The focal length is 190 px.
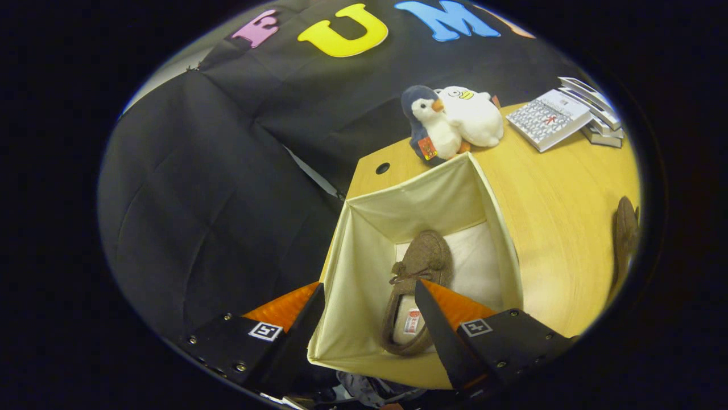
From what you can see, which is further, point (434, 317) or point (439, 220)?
point (439, 220)

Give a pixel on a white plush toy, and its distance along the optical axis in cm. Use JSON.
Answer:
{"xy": [475, 117], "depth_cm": 31.4}

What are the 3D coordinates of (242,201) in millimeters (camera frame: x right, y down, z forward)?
(-506, -47, 618)

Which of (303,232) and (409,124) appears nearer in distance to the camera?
(409,124)

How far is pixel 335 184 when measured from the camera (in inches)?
42.37

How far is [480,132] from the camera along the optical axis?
1.100 feet

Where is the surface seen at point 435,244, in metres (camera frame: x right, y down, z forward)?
(0.107, 0.059, 0.285)

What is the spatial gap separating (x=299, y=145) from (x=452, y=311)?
3.169 feet

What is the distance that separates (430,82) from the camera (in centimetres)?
50.3

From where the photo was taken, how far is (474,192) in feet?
0.747

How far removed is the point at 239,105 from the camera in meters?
0.599

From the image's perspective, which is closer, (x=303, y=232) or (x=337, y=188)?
(x=303, y=232)

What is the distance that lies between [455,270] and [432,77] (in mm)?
718

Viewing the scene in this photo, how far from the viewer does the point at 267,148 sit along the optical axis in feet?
2.414

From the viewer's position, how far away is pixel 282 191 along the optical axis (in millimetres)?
780

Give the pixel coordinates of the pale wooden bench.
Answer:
(557,228)

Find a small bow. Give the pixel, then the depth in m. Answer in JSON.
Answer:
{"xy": [413, 274], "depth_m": 0.282}

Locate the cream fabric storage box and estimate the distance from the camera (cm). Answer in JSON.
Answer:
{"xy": [364, 268], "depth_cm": 26.8}

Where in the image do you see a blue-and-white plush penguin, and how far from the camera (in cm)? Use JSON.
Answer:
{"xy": [432, 128], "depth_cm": 36.4}

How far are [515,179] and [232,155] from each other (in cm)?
94.0

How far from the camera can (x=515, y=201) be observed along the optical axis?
0.889 ft

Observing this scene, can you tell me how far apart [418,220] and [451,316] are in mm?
220
